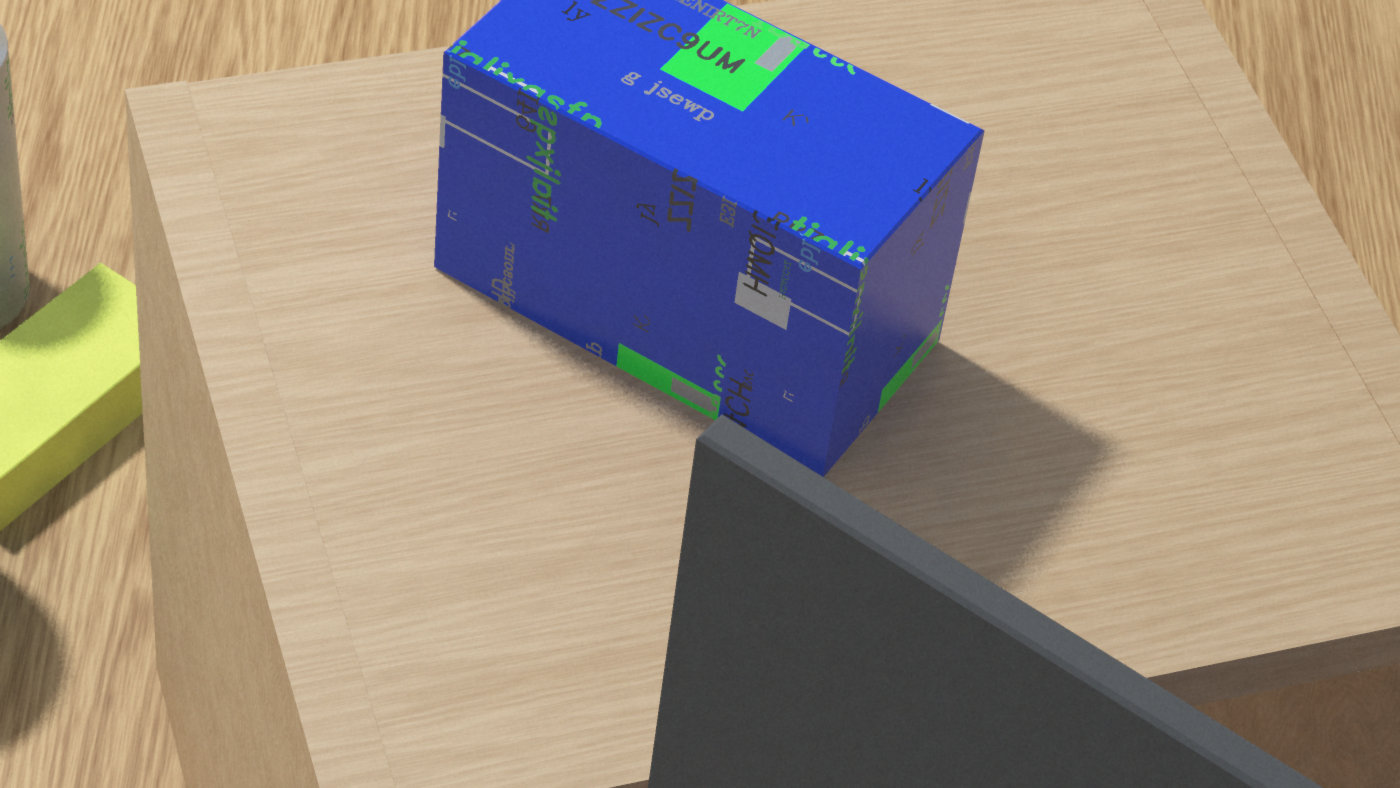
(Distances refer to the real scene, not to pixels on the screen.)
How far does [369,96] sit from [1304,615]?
30.8 cm

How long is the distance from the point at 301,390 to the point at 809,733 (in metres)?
0.28

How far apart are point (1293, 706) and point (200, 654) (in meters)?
0.33

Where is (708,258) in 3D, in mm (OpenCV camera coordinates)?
(2, -35, 836)

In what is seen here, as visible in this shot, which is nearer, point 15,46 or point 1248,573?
point 1248,573

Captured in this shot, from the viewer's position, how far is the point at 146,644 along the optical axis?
1154 millimetres

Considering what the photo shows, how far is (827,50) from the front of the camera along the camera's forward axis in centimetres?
97.9

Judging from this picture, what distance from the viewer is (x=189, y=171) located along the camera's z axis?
3.020 ft

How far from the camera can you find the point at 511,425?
86.9cm

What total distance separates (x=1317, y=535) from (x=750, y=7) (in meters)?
0.25

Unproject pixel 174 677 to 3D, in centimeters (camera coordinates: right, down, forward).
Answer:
(-17.6, 9.5, 109.0)

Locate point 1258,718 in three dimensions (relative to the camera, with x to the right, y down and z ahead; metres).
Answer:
(0.174, 0.101, 1.014)

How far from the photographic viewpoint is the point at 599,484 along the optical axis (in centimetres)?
85.8

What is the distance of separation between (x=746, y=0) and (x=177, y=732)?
0.46 meters

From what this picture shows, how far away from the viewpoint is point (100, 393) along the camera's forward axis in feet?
3.91

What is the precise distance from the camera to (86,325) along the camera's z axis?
121.4 centimetres

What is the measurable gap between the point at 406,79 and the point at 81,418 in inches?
11.45

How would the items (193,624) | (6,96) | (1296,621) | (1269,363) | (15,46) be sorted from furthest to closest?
1. (15,46)
2. (6,96)
3. (193,624)
4. (1269,363)
5. (1296,621)

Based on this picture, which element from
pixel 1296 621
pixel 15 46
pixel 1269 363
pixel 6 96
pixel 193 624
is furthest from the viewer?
pixel 15 46

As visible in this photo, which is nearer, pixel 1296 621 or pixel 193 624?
pixel 1296 621

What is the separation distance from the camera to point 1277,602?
0.85 meters

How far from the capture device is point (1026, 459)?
878mm

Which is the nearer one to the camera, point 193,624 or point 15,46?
point 193,624
